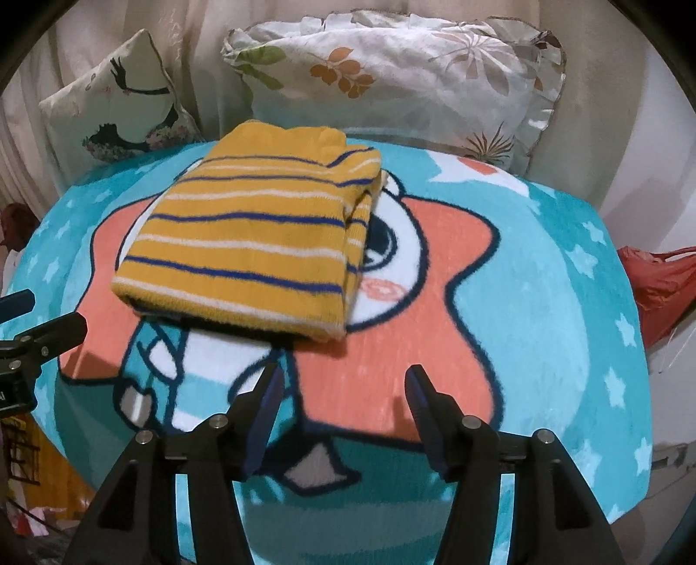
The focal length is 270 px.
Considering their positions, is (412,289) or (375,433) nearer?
(375,433)

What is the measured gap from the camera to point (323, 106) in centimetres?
30.8

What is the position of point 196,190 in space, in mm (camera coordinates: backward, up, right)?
(-190, 93, -124)

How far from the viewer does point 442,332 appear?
0.196 m

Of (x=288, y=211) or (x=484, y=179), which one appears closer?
(x=288, y=211)

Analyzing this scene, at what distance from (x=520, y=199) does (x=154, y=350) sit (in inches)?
17.58

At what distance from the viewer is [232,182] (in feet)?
0.627

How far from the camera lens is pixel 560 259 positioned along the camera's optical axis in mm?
236

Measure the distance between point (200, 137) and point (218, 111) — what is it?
7.6cm

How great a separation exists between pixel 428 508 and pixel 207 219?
257 mm

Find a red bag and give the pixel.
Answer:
(661, 287)

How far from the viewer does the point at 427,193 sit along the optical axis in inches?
11.13

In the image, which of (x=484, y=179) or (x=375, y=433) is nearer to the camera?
(x=375, y=433)

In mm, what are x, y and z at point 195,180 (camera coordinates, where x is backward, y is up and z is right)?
(-197, 106, -131)

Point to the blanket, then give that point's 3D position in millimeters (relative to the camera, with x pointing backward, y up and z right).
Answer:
(556,304), at (-207, -5, 213)

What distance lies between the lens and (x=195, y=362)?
0.180 m

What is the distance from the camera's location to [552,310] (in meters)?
0.203

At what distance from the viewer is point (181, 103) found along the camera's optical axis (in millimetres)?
330

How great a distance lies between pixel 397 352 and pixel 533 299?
0.483 ft
